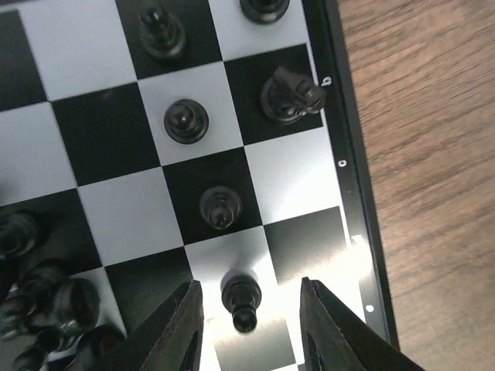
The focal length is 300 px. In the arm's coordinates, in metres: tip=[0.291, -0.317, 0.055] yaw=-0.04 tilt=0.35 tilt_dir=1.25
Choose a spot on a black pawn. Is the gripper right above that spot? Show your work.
Black pawn: pixel (241, 294)
Where the gripper would land: (246, 273)
Error right in the image ~ -0.003 m
Error up in the image ~ -0.005 m
Image right, in the arm's axes = (cos(yaw), sin(yaw)) = (cos(-0.04), sin(-0.04)) = (0.999, -0.040)
Image up, in the arm's axes = (-sin(yaw), cos(yaw)) = (0.040, 0.999)
Move = error right * image right + error up * image up = -0.003 * (0.999, -0.040) + (-0.005) * (0.040, 0.999) = (-0.003, -0.005) m
New position = tip + move = (0.291, -0.317) + (-0.003, -0.005) = (0.288, -0.322) m
Length of the move = sqrt((-0.003)**2 + (-0.005)**2) = 0.006 m
Lined up (within 0.02 m)? 0.006 < 0.02, so yes
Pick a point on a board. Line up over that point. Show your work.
Board: pixel (91, 161)
Where the gripper would land: (246, 273)
Error right in the image ~ -0.057 m
Error up in the image ~ 0.044 m
Image right, in the arm's axes = (cos(yaw), sin(yaw)) = (cos(-0.04), sin(-0.04)) = (0.999, -0.040)
Image up, in the arm's axes = (-sin(yaw), cos(yaw)) = (0.040, 0.999)
Move = error right * image right + error up * image up = -0.057 * (0.999, -0.040) + 0.044 * (0.040, 0.999) = (-0.055, 0.046) m
New position = tip + move = (0.291, -0.317) + (-0.055, 0.046) = (0.236, -0.271) m
Length of the move = sqrt((-0.055)**2 + 0.046**2) = 0.072 m
Lined up before the move (within 0.02 m)? 0.072 >= 0.02, so no
